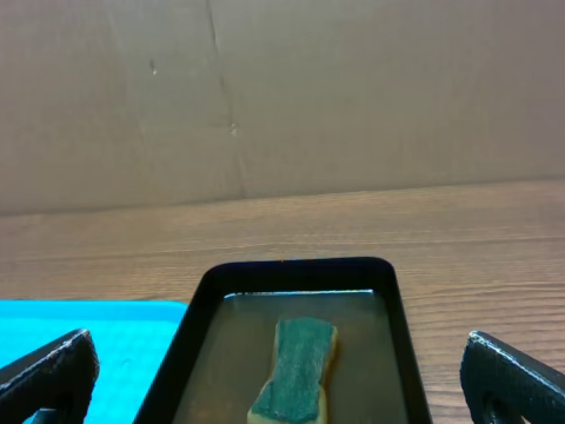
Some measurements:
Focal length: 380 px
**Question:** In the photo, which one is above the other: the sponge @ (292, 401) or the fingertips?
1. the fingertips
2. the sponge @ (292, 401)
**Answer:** 1. the fingertips

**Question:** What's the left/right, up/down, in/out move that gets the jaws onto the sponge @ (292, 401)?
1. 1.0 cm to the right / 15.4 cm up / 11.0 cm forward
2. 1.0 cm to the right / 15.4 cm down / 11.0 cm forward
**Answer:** 2. 1.0 cm to the right / 15.4 cm down / 11.0 cm forward

